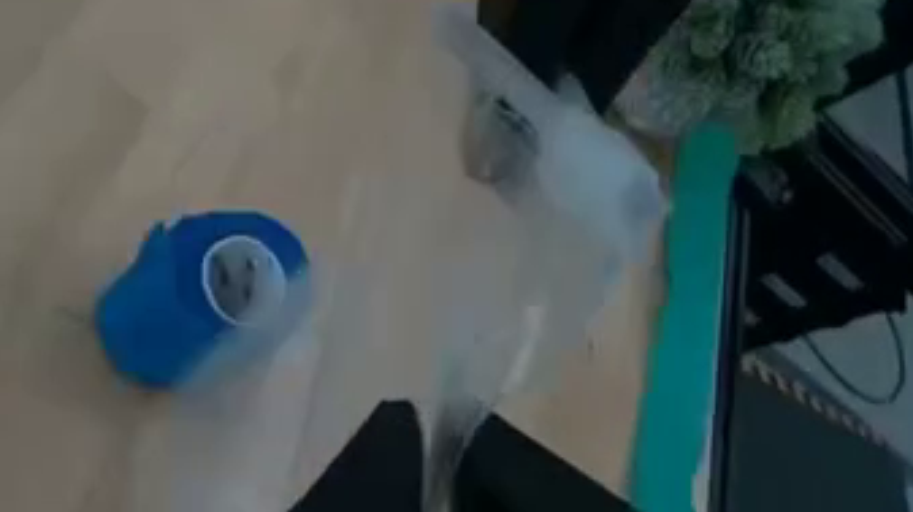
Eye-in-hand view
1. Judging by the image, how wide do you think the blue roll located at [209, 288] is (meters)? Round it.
about 0.04 meters
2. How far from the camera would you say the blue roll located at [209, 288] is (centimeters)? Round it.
about 27 centimeters
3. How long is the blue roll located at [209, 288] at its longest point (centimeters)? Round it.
about 7 centimeters
